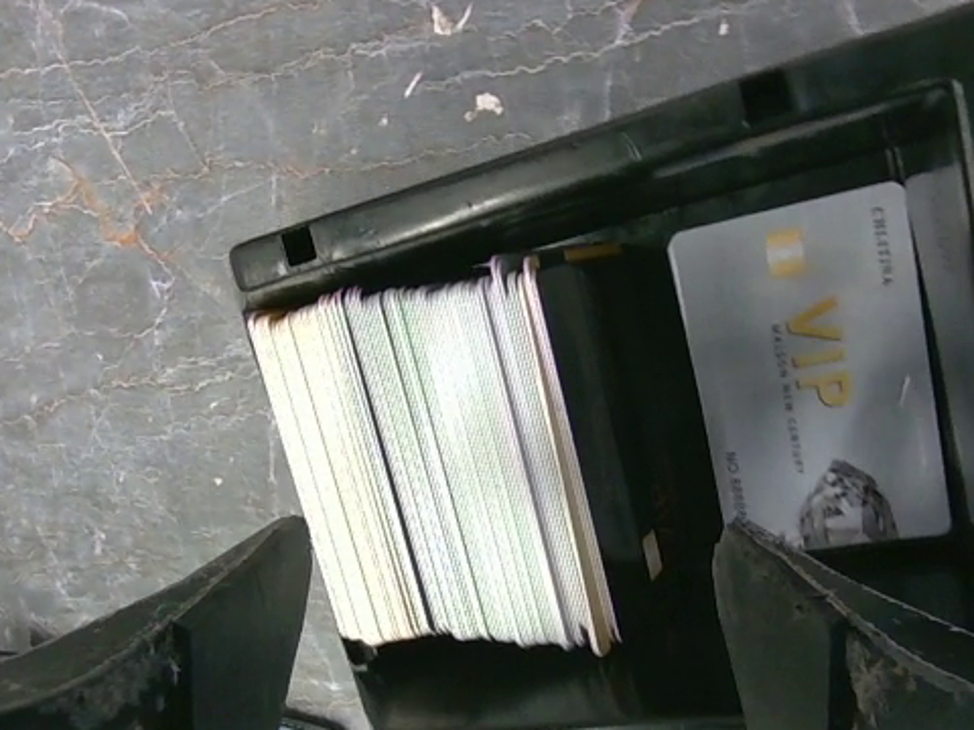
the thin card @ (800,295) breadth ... 5.4 cm
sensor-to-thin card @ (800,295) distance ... 19.4 cm
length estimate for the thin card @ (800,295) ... 8.7 cm
